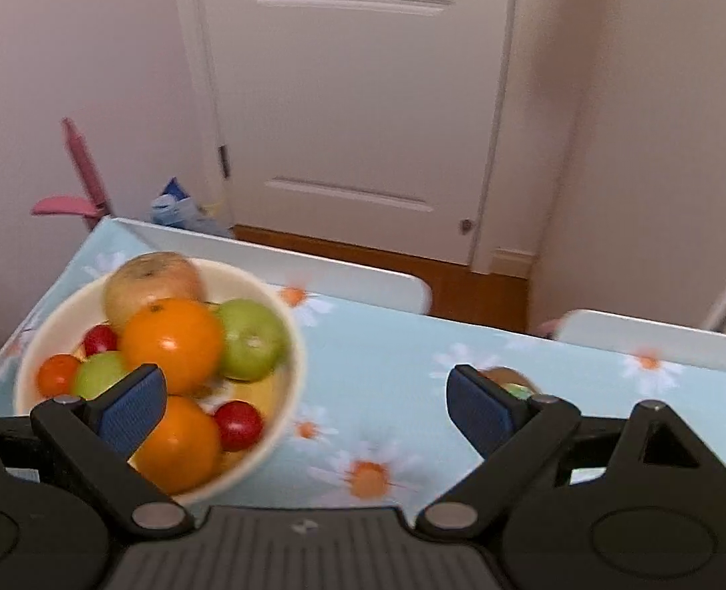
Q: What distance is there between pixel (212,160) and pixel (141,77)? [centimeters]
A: 41.8 cm
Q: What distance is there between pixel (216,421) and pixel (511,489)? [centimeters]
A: 24.4 cm
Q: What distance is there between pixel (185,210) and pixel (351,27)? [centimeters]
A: 57.4 cm
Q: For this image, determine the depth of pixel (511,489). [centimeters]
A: 6.7 cm
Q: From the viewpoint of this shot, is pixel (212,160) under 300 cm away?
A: yes
